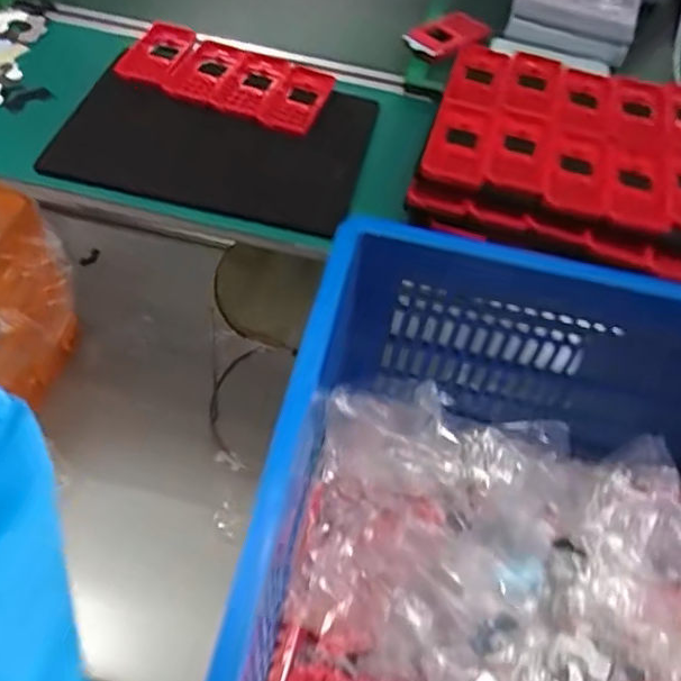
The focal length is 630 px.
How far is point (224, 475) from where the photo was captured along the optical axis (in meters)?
1.282

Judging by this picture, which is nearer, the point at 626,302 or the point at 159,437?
the point at 626,302

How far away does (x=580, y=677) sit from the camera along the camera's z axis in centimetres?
63.6

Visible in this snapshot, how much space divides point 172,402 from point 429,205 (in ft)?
2.927

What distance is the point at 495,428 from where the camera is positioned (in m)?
0.793

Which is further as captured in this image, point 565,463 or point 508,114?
point 565,463

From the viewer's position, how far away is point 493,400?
77.7cm

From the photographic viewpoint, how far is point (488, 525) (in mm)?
768

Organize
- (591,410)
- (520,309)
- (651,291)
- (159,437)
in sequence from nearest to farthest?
(651,291) → (520,309) → (591,410) → (159,437)

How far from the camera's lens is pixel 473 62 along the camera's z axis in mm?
778

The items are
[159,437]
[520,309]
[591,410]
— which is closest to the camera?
[520,309]

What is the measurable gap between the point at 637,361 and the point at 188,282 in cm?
99.0

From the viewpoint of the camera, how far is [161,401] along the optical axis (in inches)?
54.30

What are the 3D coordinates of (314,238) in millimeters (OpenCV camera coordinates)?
(-28, -109, 677)

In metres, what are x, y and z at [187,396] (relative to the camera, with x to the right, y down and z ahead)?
(-0.334, 0.121, 1.373)

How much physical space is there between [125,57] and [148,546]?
0.861 meters

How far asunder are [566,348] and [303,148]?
1.242 feet

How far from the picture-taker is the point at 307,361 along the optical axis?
2.621 feet

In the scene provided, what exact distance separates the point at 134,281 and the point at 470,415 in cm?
94.2

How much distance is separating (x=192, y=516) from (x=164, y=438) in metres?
0.180

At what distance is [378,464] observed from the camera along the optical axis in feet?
2.550

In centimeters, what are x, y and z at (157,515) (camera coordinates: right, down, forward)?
(-35.6, 34.1, 123.2)

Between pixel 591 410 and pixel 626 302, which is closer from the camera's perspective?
pixel 626 302
